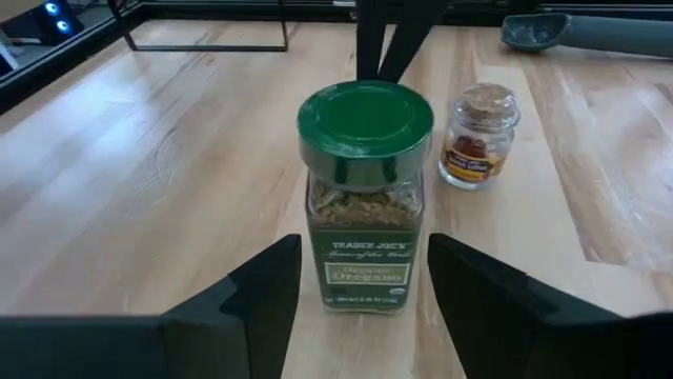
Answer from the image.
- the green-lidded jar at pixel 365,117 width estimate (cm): 4
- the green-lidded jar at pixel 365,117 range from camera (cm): 11
